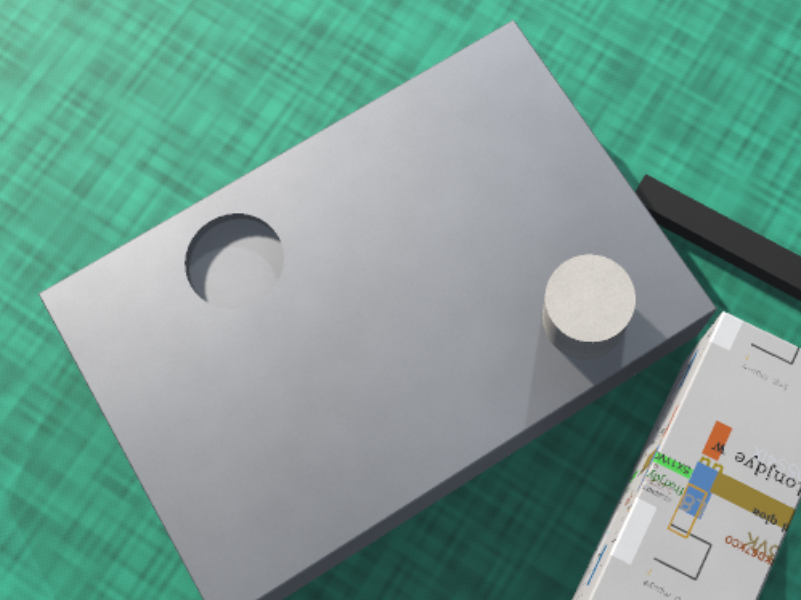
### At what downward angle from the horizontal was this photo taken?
75 deg

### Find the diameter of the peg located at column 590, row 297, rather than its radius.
1 inch

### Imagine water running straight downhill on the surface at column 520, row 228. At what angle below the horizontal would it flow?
0 deg

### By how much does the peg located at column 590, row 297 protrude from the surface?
1 inch

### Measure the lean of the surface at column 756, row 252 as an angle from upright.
89 deg

